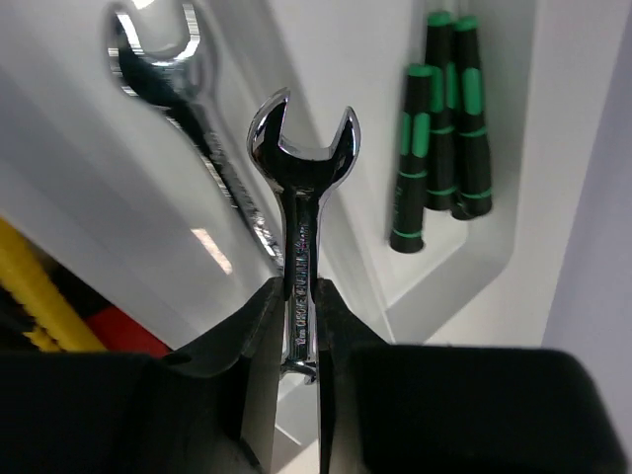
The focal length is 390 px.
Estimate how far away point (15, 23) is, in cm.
9.3
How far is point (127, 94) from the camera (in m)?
0.113
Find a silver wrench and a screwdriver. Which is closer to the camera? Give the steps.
Silver wrench: pixel (176, 84), depth: about 11.9 cm
Screwdriver: pixel (407, 231), depth: about 20.9 cm
Depths: 11.9 < 20.9
Closer to the camera: silver wrench
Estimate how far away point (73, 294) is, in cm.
12.8
